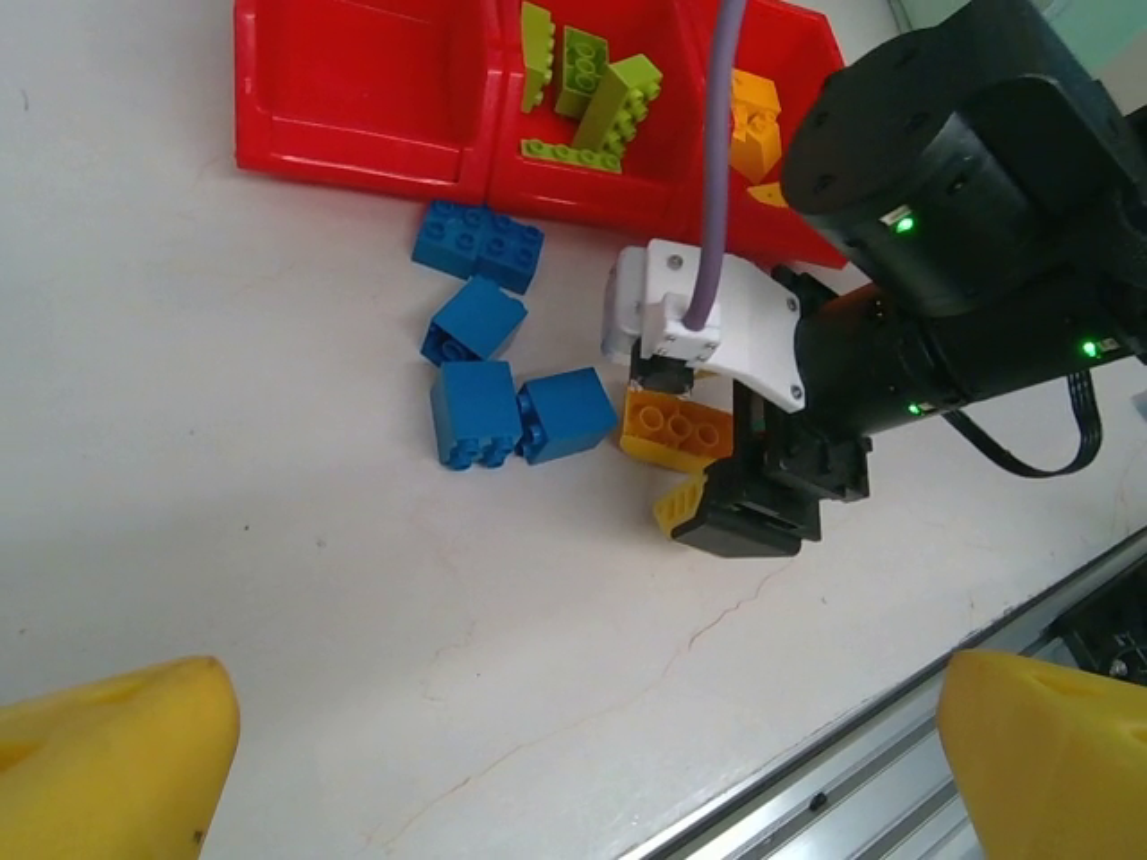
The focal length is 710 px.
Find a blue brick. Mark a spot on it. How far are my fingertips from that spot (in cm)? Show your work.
Where the fingertips would meet: at (586, 691), depth ≈ 9.4 cm
Blue brick: at (567, 411), depth ≈ 32.9 cm
Forward = object depth - fingertip depth = 32.9 - 9.4 = 23.5 cm
Right of the fingertips ≈ -0.5 cm
Down from the fingertips ≈ -4.3 cm
Total distance = √(forward² + right² + down²) = √(23.5² + (-0.5)² + (-4.3)²) = 23.9 cm
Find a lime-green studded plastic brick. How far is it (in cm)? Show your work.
Position in the image: (631, 81)
Edge pixels: (595, 95), (644, 118)
Size in pixels = √((644 - 595)² + (118 - 95)²) = 54 px
Real size ≈ 3.2 cm
Distance = focal length · real size / size in pixels = 710 · 3.2 / 54 = 42.1 cm
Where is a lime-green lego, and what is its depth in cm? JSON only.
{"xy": [540, 151], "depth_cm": 40.1}
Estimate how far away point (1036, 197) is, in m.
0.18
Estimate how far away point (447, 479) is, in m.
0.33
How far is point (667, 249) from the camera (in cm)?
25.3
